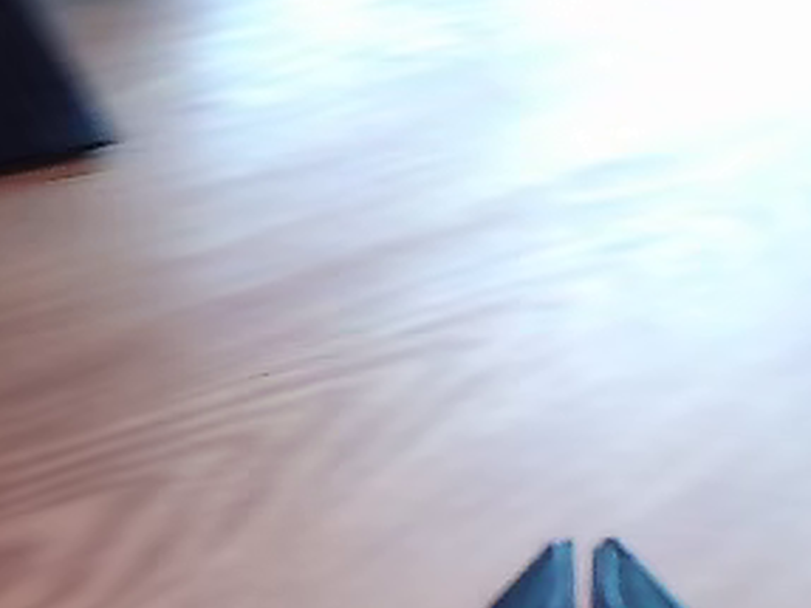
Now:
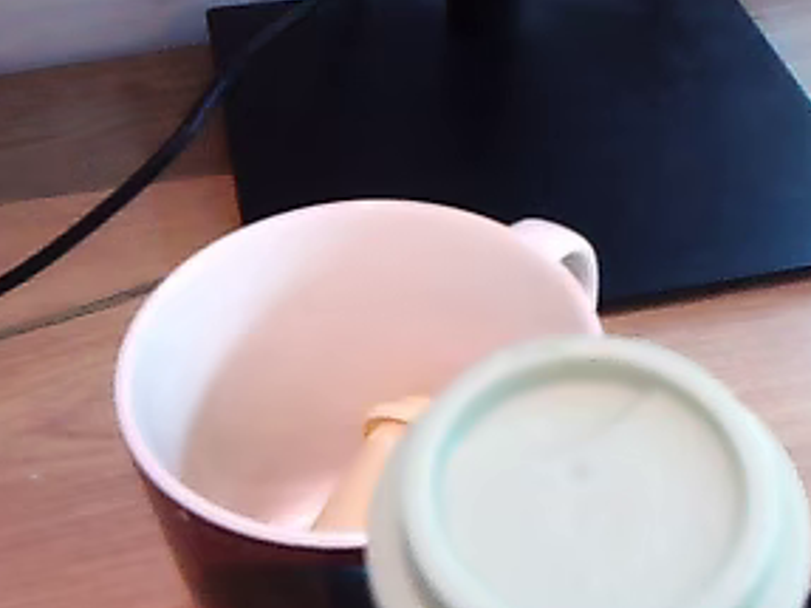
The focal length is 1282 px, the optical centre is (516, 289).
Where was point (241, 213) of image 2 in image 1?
out of view
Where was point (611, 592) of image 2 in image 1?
out of view
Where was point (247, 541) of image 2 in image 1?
out of view
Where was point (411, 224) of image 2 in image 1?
out of view
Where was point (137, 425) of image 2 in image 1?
out of view
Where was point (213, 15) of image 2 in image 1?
out of view
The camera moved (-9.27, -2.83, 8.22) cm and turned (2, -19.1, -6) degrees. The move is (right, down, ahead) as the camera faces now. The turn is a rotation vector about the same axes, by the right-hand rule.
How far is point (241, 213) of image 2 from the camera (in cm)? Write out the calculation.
Same point in image 1: out of view, so can't triangulate
Depth by eye ≈ 36.8 cm
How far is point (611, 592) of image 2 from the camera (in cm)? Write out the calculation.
Same point in image 1: out of view, so can't triangulate
Depth by eye ≈ 9.3 cm
